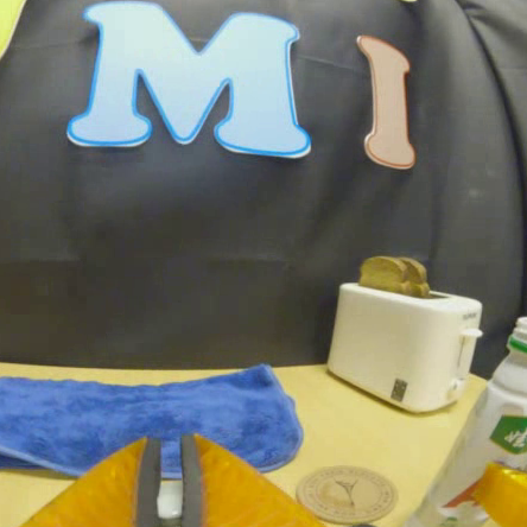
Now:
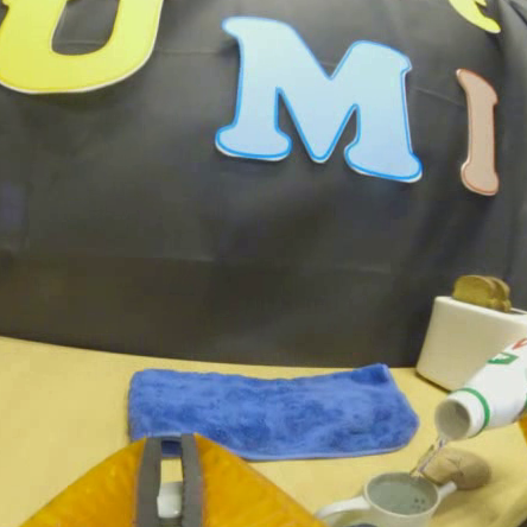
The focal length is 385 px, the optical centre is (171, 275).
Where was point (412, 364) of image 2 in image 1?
[322, 361]
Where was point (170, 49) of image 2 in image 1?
[33, 44]
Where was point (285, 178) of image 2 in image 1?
[149, 165]
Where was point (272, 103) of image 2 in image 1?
[131, 86]
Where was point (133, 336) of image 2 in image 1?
[2, 343]
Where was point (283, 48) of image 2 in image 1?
[147, 28]
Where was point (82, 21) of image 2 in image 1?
out of view
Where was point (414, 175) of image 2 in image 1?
[301, 149]
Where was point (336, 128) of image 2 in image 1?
[204, 106]
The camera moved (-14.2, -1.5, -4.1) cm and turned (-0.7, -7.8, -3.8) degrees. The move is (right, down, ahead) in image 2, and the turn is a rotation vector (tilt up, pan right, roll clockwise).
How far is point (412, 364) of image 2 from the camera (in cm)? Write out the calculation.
Match in image 1: (322, 361)
Lens distortion: too large to triangulate
Estimated depth ≈ 67.5 cm
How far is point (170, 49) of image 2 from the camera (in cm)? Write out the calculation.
Match in image 1: (33, 44)
Lens distortion: too large to triangulate
Estimated depth ≈ 58.9 cm
